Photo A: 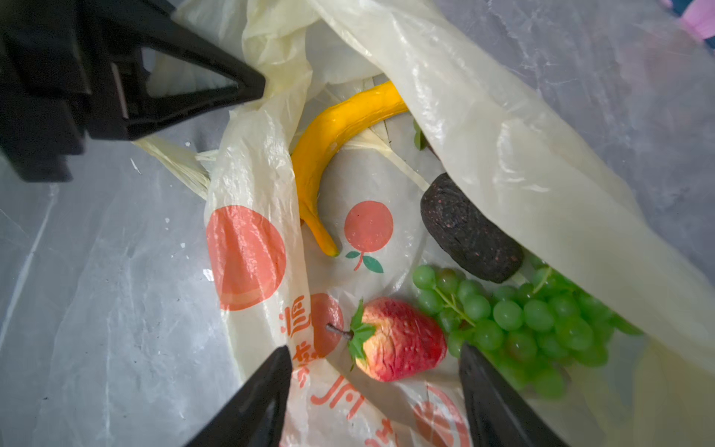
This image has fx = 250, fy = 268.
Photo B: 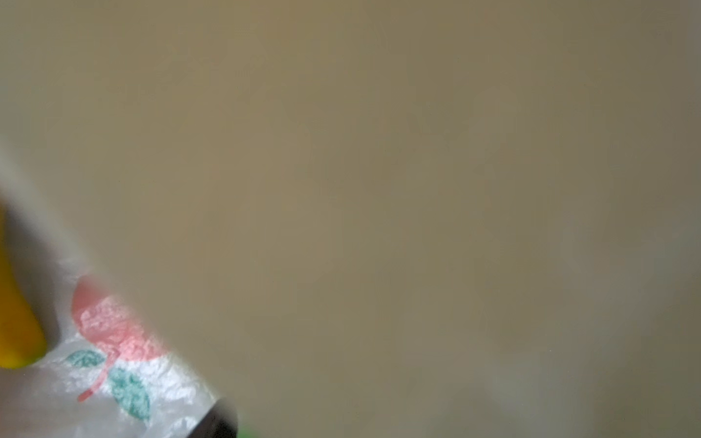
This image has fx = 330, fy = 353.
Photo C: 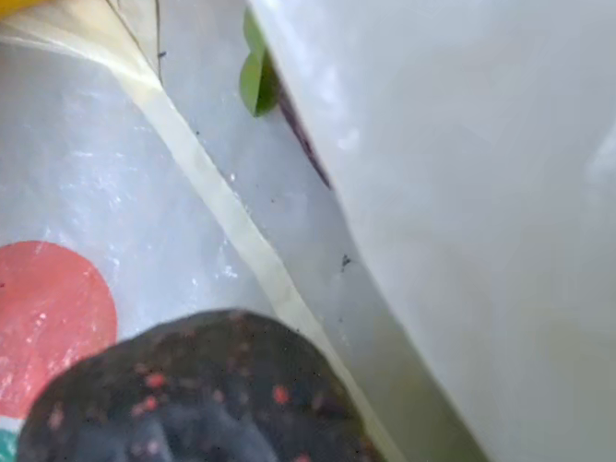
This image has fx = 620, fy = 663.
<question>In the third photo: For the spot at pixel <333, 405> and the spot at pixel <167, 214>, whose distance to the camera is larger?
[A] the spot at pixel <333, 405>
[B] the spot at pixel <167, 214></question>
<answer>[B] the spot at pixel <167, 214></answer>
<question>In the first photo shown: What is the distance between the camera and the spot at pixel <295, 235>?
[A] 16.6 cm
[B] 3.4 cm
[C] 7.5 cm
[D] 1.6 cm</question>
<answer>[A] 16.6 cm</answer>
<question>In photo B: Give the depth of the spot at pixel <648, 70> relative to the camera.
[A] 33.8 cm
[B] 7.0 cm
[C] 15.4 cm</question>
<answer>[C] 15.4 cm</answer>
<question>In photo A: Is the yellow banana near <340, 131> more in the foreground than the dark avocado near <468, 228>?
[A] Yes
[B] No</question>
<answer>[B] No</answer>
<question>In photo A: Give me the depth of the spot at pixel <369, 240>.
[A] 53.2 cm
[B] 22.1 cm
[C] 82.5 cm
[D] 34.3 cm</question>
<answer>[B] 22.1 cm</answer>
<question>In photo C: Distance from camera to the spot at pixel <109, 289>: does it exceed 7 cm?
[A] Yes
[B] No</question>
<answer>[A] Yes</answer>
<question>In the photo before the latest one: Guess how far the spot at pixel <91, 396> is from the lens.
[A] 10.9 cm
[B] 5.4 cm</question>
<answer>[A] 10.9 cm</answer>
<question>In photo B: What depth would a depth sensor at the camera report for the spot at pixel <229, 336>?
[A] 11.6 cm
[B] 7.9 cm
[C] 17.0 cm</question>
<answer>[A] 11.6 cm</answer>
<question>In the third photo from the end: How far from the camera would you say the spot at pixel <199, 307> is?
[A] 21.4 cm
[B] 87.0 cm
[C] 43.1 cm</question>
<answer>[A] 21.4 cm</answer>
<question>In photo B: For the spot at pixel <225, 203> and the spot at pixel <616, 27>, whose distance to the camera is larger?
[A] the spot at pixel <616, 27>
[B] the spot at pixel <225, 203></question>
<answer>[A] the spot at pixel <616, 27></answer>
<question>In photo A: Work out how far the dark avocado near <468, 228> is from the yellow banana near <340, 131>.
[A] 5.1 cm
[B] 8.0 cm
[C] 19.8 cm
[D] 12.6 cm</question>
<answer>[D] 12.6 cm</answer>
